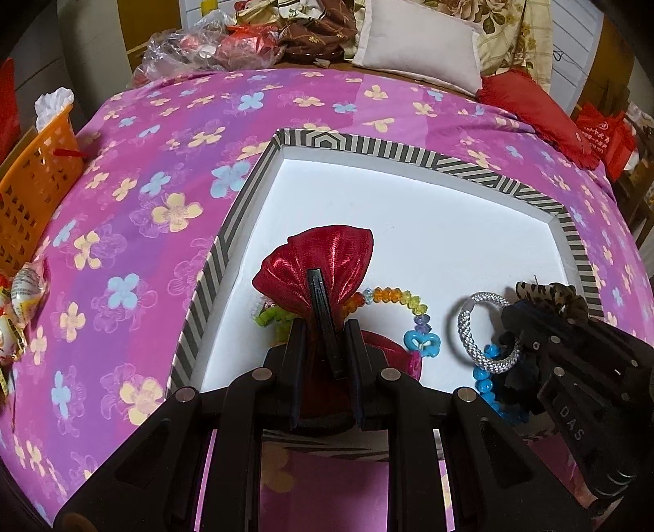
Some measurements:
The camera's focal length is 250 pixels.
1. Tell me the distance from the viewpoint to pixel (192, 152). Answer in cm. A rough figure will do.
Depth: 25 cm.
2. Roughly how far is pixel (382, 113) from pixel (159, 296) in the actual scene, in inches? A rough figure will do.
Approximately 14 in.
